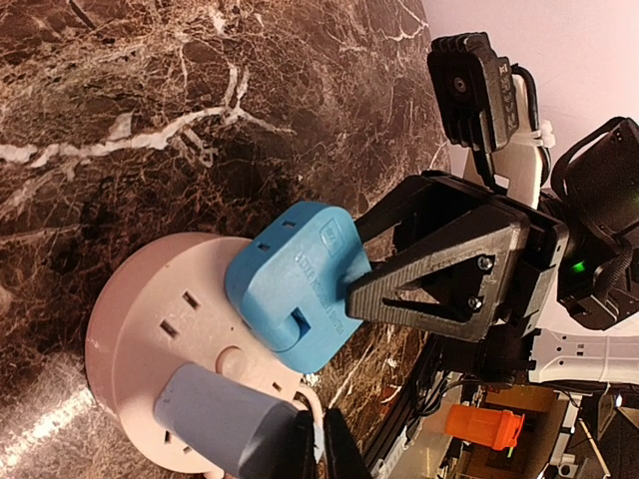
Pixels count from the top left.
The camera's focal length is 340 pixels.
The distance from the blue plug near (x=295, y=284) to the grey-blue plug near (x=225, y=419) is 5.5 centimeters.
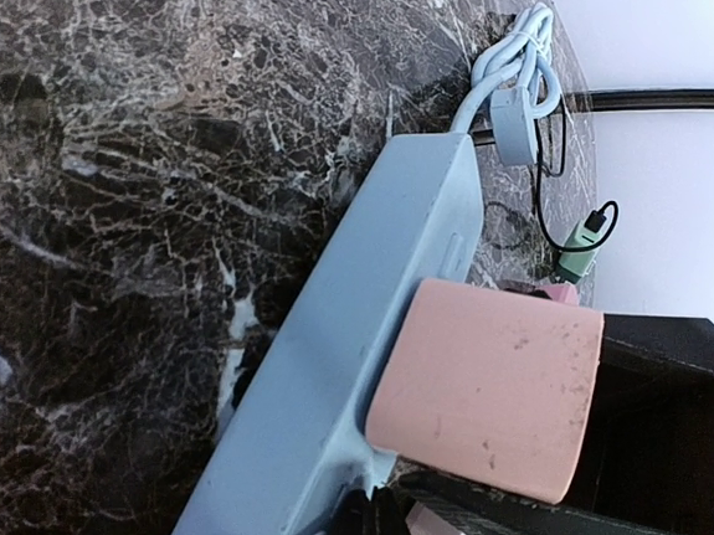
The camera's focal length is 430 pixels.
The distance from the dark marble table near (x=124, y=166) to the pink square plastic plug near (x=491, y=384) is 8.5 centimeters.
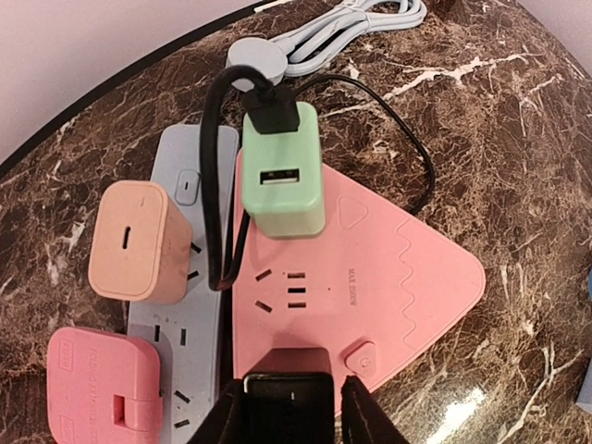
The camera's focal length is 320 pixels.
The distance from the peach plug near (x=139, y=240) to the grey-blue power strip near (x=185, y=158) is 6.7 centimeters.
